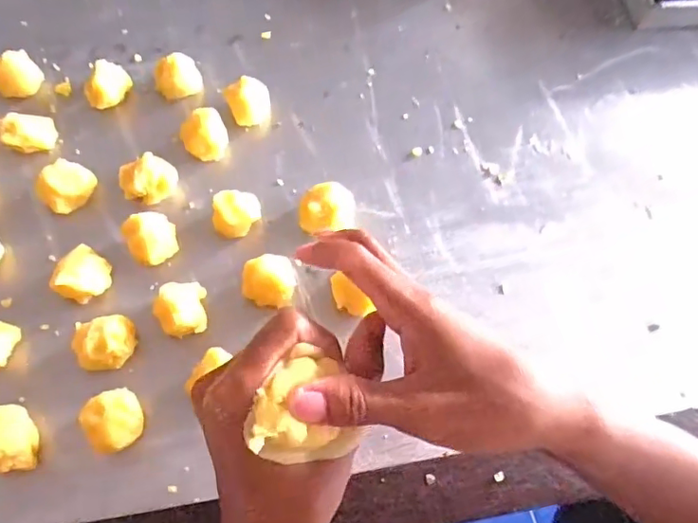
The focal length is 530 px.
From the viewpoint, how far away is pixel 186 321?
31.6 cm

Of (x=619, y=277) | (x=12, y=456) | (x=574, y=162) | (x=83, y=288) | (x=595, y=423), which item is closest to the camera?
(x=595, y=423)

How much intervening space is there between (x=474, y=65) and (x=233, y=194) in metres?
0.24

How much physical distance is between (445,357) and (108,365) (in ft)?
0.66

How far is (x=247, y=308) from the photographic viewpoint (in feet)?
1.13

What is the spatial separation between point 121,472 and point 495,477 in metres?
0.21

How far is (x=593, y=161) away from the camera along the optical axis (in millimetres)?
412

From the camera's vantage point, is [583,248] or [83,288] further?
[583,248]

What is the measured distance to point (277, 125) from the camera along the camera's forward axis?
409 millimetres

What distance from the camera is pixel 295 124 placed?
0.41 metres

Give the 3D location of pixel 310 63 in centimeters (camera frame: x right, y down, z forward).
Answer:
(-3.2, -16.3, 43.9)

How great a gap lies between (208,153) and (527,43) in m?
0.29

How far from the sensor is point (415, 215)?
1.271ft

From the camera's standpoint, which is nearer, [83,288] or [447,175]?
[83,288]

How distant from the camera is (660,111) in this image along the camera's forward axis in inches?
17.43

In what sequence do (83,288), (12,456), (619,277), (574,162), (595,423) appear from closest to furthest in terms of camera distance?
(595,423), (12,456), (83,288), (619,277), (574,162)

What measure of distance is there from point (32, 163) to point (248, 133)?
0.528 feet

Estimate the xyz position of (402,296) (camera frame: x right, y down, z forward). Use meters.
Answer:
(0.023, 0.015, 0.230)

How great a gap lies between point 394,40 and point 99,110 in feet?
0.80

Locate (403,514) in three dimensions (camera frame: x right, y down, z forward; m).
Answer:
(0.029, 0.138, 0.292)

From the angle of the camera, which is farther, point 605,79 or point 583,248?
point 605,79

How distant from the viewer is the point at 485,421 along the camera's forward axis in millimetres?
217

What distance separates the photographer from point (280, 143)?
0.41 m
